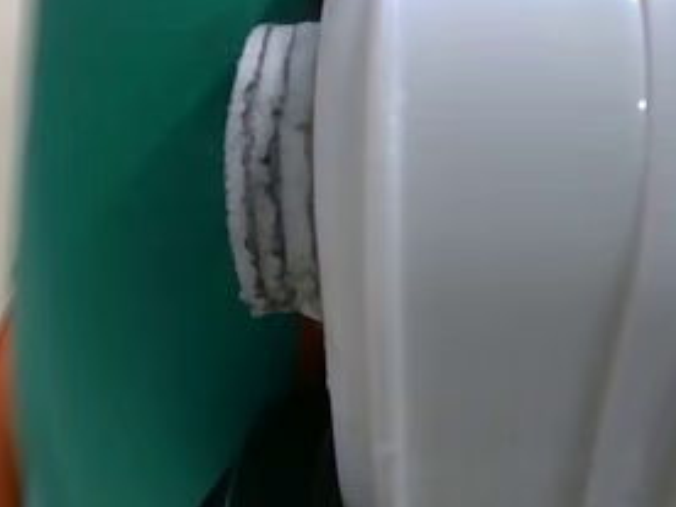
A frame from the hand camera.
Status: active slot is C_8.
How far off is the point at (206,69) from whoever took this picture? 0.079 m
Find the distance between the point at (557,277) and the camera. 0.057 m
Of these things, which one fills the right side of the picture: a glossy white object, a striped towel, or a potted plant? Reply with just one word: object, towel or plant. Object
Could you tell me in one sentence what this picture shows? A close-up of a smooth, glossy white object with a rough-edged, layered white piece beside it, against a blurry green surface with bits of orange near the bottom.
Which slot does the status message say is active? The active slot is C_8.
